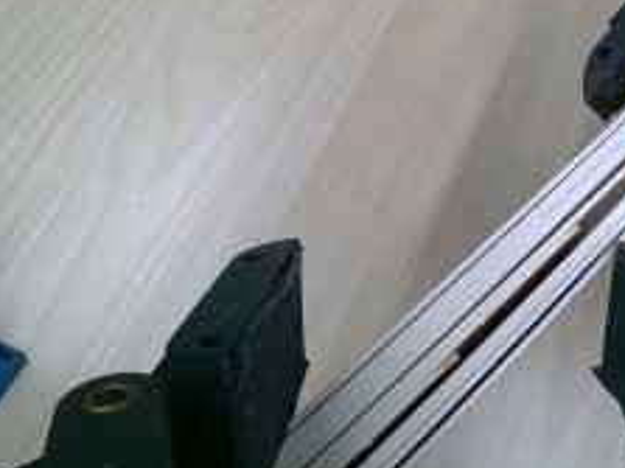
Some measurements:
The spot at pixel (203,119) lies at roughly 26.5 cm from the camera.
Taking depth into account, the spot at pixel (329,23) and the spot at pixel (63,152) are 12.6 cm apart.
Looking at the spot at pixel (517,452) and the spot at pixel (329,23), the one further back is the spot at pixel (329,23).
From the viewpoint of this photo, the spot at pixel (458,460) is 20.0 cm away.
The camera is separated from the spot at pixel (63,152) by 26.2 cm.
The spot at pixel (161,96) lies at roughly 27.1 cm from the camera.
